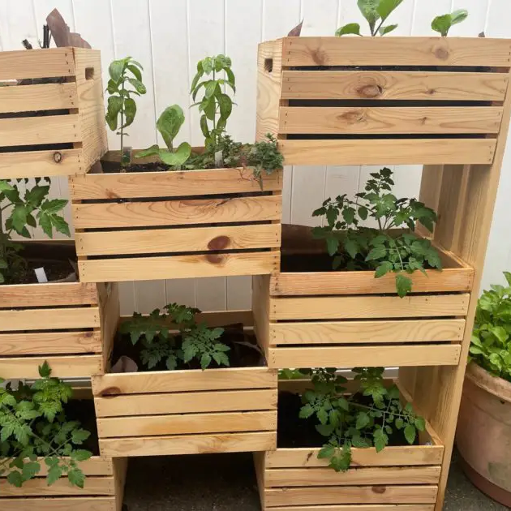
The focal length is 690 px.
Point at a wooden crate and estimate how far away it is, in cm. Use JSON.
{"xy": [384, 100], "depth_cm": 139.6}
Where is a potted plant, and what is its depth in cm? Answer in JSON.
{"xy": [178, 191], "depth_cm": 144.2}
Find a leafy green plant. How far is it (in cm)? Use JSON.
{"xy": [11, 431], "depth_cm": 149.5}
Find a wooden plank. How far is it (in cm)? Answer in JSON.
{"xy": [397, 51], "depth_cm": 136.0}
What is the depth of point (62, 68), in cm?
136.3
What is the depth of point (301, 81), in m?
1.374
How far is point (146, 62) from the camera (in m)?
1.782
